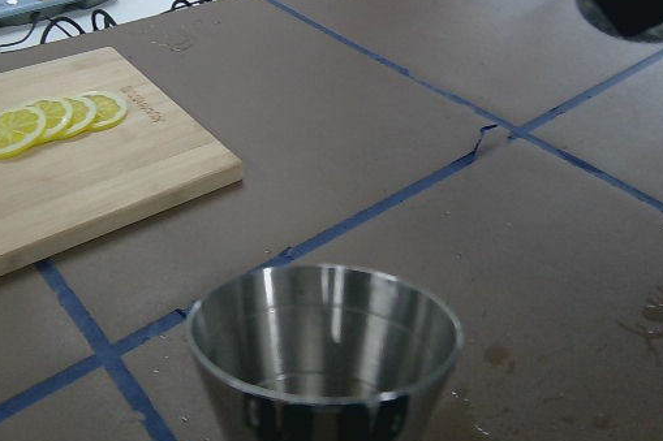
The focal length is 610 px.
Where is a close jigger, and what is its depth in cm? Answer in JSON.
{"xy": [324, 362], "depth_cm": 13.9}
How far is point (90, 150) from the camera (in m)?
0.463
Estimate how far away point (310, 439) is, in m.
0.096
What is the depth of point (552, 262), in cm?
40.6
